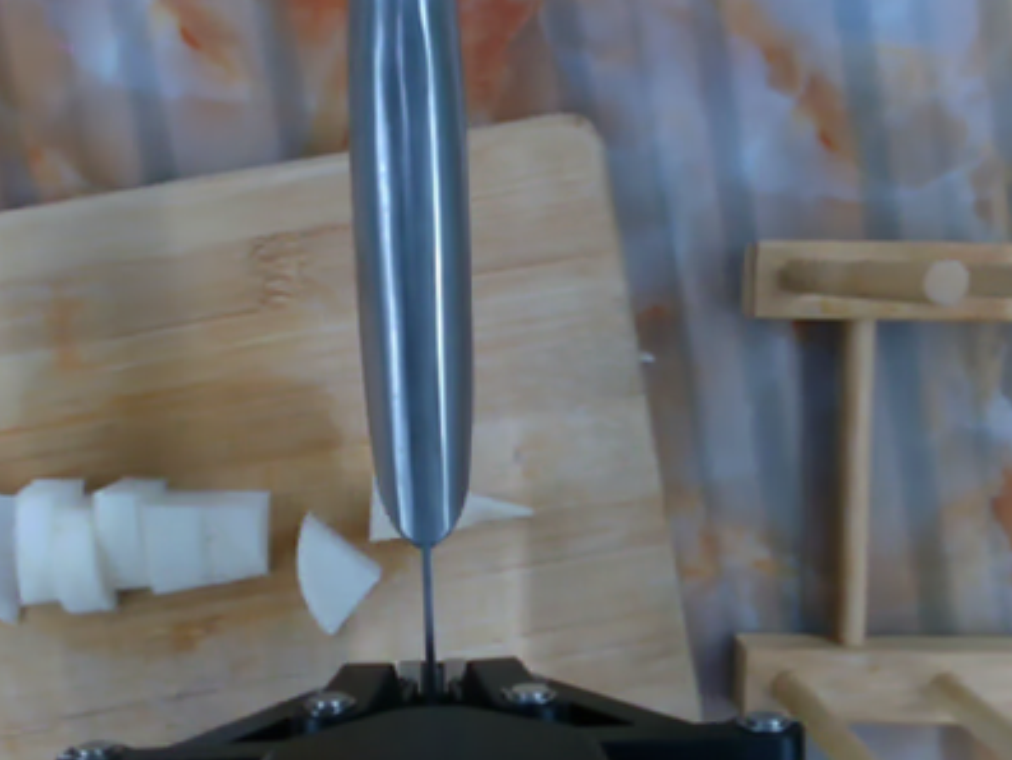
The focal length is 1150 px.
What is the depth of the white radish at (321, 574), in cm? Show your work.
Real size ~ 1.8 cm
Opposite edges: (303, 599), (345, 544)
Apparent size = sqrt((345 - 303)**2 + (599 - 544)**2) = 69 px
Distance = focal length * real size / apparent size = 1150 * 1.8 / 69 = 30.0 cm
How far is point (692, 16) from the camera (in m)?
0.327
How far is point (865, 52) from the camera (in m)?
0.328
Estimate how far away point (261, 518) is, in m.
0.300
